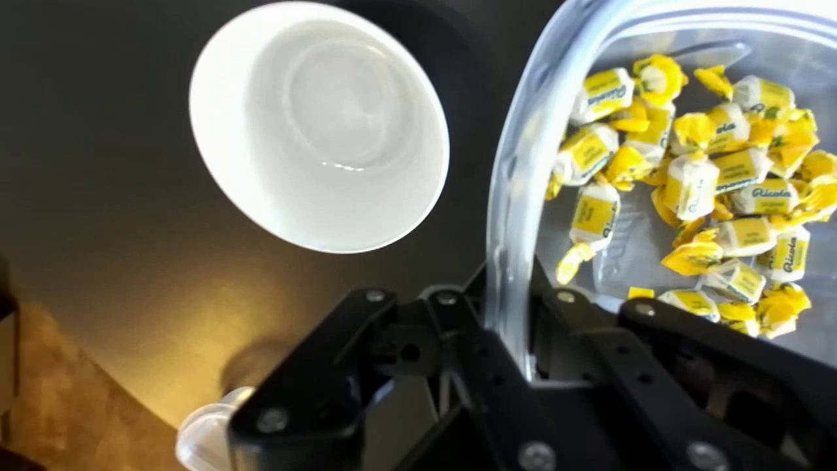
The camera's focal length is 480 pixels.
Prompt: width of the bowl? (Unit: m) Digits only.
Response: 0.169

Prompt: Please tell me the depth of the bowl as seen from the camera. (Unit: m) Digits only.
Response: 0.351

